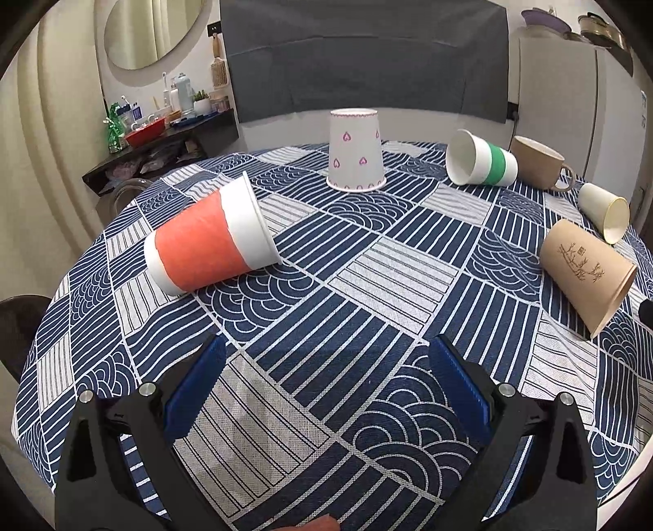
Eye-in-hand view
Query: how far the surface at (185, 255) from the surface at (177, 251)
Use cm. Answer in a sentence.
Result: A straight line from the surface at (185, 255) to the surface at (177, 251) would be 0.7 cm long.
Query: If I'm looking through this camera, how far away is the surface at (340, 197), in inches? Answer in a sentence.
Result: Seen from the camera, the surface at (340, 197) lies at a depth of 10.7 in.
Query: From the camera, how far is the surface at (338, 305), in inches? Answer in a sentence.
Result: The surface at (338, 305) appears at a camera distance of 6.4 in.
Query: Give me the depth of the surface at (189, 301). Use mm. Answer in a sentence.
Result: Relative to the camera, the surface at (189, 301) sits at a depth of 174 mm.
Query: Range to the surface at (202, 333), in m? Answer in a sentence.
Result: The distance from the camera to the surface at (202, 333) is 0.151 m.
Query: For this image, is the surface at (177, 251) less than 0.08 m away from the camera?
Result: no
